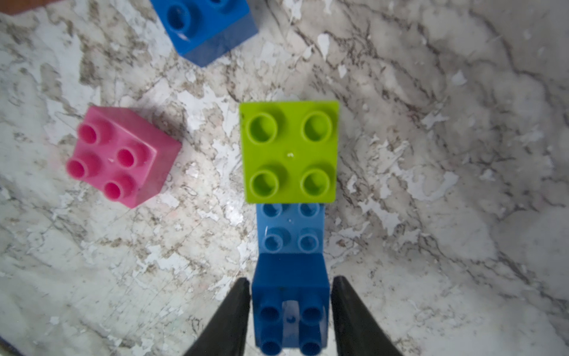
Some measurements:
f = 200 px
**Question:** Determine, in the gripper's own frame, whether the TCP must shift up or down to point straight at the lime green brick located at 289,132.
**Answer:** up

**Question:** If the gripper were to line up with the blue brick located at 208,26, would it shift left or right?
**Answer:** left

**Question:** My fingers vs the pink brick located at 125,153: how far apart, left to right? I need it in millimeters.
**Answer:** 69 left

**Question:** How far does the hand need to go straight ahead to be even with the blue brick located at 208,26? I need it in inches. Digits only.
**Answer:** 1.0

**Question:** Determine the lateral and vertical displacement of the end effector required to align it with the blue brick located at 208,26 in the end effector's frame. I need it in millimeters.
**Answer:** 30 left, then 101 up

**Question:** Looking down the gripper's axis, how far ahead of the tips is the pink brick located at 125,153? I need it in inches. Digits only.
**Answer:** 0.7

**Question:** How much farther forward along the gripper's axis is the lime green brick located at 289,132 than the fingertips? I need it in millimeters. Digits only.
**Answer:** 6

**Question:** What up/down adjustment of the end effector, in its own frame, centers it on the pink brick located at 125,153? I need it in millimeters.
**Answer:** 58 up

